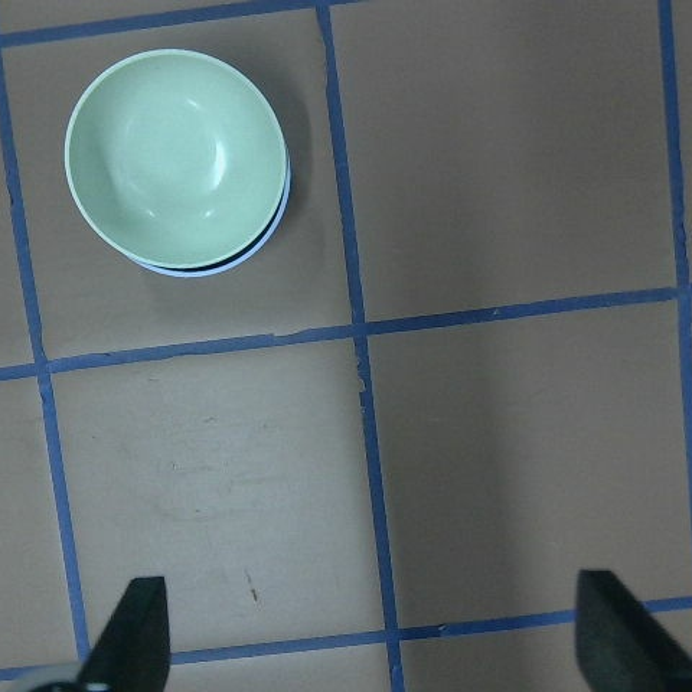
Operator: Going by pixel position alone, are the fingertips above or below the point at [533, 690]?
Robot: Above.
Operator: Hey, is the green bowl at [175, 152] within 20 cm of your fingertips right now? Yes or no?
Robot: No.
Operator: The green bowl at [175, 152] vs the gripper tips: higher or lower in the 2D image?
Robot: Higher.
